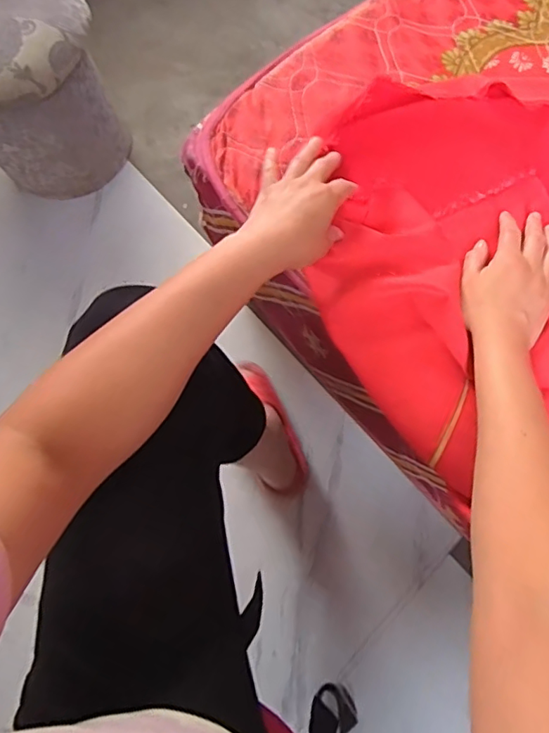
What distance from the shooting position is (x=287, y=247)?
43.9 centimetres

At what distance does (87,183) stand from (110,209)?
69 millimetres

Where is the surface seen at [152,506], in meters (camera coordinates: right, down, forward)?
(-0.111, 0.125, 0.543)

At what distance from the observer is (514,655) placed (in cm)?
31.0

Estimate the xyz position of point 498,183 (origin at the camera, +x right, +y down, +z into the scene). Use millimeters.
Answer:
(250, -203, 539)

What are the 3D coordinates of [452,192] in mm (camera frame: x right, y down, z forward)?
(197, -193, 542)

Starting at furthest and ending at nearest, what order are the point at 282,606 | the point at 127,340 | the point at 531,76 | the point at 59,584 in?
1. the point at 282,606
2. the point at 531,76
3. the point at 59,584
4. the point at 127,340

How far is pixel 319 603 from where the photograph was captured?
0.87 meters

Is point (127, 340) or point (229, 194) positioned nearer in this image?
point (127, 340)

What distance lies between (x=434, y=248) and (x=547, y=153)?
0.18 meters

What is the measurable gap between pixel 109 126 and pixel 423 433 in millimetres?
856

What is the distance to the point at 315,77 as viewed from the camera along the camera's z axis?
598 millimetres

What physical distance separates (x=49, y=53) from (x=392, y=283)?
665 mm

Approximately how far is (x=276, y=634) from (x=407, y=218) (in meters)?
0.65

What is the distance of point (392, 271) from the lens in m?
0.52

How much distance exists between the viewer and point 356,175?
550mm

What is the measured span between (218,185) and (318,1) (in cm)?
94.6

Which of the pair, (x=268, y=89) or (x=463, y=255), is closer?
(x=463, y=255)

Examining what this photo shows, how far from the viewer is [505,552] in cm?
35.6

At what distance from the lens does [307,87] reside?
591 millimetres

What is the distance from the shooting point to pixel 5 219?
1060 millimetres

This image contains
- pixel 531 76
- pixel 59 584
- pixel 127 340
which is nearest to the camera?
pixel 127 340
